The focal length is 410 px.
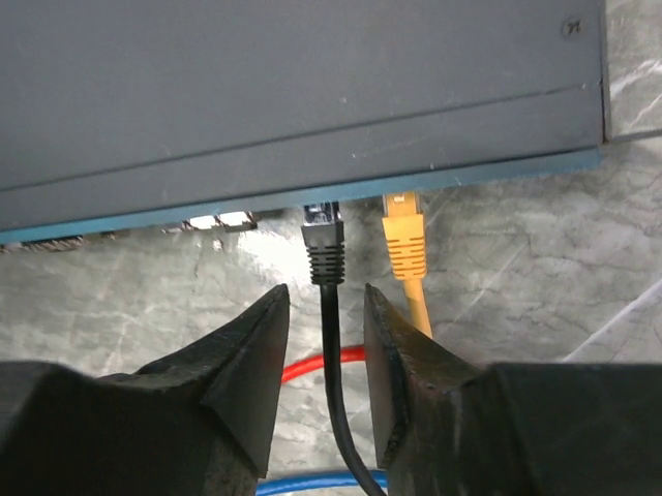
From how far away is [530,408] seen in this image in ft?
0.10

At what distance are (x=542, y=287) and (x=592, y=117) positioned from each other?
7.2 cm

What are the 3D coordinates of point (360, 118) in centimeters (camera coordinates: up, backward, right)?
(3.7, -11.8, 0.6)

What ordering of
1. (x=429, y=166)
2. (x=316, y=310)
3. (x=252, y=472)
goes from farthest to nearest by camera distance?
(x=316, y=310)
(x=429, y=166)
(x=252, y=472)

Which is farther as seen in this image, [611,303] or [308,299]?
[308,299]

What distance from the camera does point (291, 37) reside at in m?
0.12

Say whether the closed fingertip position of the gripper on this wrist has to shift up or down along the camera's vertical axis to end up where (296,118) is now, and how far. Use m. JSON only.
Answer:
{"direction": "up", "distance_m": 0.057}

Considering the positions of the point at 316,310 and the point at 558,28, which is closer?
the point at 558,28

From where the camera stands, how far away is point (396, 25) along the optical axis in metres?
0.11

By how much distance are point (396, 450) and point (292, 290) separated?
0.400 feet

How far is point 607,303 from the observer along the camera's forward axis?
0.15m

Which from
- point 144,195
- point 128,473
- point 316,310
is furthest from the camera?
point 316,310

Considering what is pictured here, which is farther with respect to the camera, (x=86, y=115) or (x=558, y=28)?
(x=86, y=115)

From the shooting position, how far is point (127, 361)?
21.4cm

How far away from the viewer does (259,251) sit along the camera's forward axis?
0.598 feet

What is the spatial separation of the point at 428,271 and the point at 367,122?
7.1 cm

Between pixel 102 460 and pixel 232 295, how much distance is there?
15.0 cm

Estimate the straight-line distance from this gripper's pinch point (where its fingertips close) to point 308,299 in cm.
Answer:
3.2

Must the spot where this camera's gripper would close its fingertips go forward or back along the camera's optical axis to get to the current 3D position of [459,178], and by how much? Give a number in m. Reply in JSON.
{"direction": "back", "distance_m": 0.035}

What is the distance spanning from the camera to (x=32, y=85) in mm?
147

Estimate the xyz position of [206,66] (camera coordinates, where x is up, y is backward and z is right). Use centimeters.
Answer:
(5.7, -12.8, -4.2)

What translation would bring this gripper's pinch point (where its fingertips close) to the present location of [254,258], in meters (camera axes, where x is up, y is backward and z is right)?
(0.013, -0.034, -0.032)

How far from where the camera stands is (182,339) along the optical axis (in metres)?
0.20

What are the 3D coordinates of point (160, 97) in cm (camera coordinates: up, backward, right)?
(4.9, -13.4, -5.9)

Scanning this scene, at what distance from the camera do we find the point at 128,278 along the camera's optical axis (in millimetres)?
204

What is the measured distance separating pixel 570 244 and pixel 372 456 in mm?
125

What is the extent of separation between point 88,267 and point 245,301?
0.09 metres
